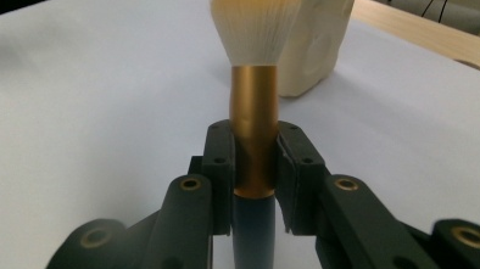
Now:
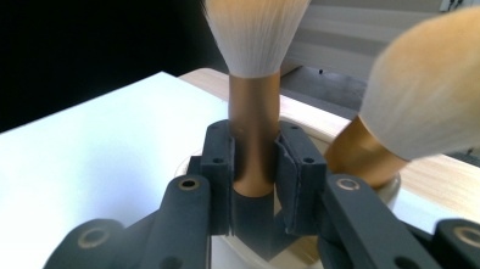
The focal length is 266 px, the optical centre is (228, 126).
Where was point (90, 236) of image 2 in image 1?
on the gripper
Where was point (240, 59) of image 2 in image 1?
moved
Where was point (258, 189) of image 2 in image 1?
moved
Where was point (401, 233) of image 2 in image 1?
on the gripper
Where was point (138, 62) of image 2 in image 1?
out of view
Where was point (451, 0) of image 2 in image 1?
out of view
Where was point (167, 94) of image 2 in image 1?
out of view
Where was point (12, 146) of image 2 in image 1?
[75, 3]
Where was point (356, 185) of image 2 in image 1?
on the gripper
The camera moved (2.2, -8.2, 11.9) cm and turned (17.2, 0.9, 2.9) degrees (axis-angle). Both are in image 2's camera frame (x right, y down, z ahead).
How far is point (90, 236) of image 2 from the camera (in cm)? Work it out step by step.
In image 1: it moves with the camera, so can't triangulate
Depth ≈ 5.6 cm
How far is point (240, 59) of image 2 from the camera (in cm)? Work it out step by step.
In image 1: it moved, so can't triangulate
Depth ≈ 8.3 cm
